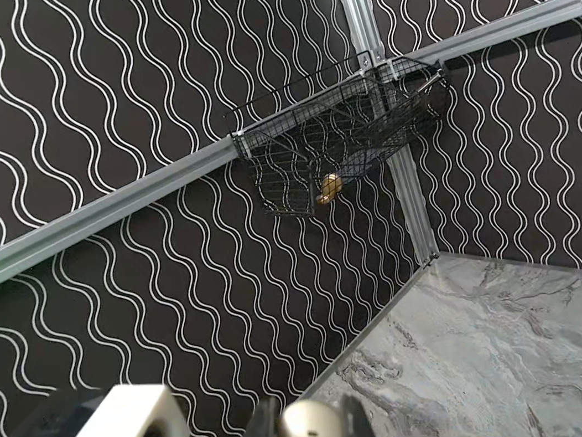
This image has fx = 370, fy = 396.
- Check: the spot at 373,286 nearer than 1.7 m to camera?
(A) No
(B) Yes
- (B)
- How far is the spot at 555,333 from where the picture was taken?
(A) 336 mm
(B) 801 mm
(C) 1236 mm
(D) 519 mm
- (D)
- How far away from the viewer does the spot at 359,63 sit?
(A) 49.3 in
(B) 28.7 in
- (B)
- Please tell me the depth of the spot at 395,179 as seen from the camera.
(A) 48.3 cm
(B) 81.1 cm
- (B)
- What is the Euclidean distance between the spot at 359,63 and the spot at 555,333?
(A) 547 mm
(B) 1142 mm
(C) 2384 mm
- (A)
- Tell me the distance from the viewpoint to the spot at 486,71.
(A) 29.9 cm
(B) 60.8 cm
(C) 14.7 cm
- (B)
